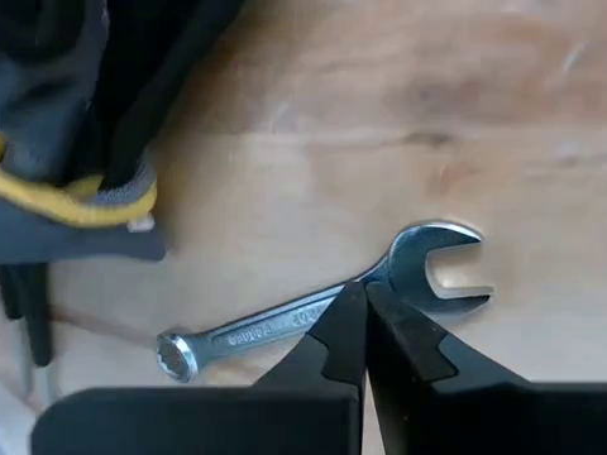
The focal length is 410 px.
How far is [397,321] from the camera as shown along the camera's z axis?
0.258ft

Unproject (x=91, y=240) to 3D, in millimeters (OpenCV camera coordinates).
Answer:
(-61, 4, 122)

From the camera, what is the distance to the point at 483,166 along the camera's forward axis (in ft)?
0.299

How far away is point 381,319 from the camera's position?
0.082m

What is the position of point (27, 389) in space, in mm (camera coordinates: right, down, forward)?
(-160, 94, 244)

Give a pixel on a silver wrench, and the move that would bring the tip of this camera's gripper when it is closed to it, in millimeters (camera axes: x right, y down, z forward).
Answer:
(292, 315), offset (-20, 8, 19)

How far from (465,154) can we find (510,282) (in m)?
0.033

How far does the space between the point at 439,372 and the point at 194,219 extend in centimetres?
9.9

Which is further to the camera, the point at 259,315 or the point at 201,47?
the point at 259,315

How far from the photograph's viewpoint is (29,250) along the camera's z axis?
0.119 meters

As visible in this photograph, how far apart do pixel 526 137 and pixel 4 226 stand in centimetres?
13.1

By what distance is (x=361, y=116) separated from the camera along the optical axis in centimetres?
10.1

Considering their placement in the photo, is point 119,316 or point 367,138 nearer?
point 367,138

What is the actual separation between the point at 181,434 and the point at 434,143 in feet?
0.267

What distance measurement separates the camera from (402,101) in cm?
9.5

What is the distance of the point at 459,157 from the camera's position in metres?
0.093

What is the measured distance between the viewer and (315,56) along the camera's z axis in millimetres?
101
